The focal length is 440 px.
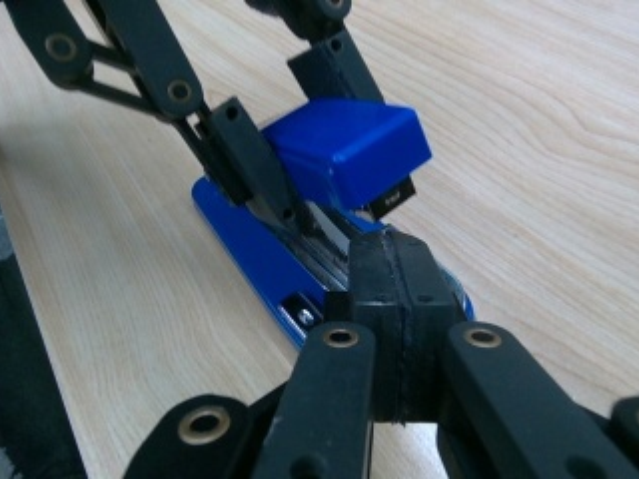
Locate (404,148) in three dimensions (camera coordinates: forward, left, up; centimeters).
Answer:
(8.8, -1.8, 1.9)

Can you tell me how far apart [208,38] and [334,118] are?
0.26 meters

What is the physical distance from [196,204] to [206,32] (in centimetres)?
17.7

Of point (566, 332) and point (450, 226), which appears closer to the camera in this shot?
point (566, 332)

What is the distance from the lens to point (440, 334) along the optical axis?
6.2cm

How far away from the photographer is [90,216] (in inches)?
8.55

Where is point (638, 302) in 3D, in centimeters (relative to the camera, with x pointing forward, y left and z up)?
(14.7, -11.3, -2.2)

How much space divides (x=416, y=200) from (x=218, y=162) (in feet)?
0.36

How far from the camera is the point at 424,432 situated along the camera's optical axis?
5.19 inches

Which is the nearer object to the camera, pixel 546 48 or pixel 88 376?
pixel 88 376

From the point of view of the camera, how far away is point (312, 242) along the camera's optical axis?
154 millimetres

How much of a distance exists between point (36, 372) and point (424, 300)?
0.834 feet

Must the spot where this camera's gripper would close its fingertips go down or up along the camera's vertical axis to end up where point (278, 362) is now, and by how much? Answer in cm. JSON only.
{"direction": "down", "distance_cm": 3.7}

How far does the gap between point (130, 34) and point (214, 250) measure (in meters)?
0.11

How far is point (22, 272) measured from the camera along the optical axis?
201 millimetres

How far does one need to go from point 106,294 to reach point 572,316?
0.18 m

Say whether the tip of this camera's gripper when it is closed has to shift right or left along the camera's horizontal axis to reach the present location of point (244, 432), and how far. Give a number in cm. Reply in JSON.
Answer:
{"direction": "left", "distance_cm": 2.4}

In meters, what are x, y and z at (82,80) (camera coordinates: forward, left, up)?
(0.091, 0.048, 0.032)

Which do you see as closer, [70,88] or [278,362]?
[70,88]

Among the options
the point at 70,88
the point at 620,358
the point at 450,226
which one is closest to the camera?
the point at 70,88

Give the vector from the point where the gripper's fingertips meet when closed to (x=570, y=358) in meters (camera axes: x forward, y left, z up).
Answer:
(0.027, -0.068, -0.033)

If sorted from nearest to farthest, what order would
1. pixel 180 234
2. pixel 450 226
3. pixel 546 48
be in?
pixel 450 226, pixel 180 234, pixel 546 48

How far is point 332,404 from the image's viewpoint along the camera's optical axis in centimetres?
4.7

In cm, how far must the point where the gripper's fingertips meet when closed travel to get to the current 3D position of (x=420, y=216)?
8.2

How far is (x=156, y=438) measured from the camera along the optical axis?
5.0 cm

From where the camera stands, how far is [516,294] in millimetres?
157

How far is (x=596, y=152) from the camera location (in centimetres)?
19.4
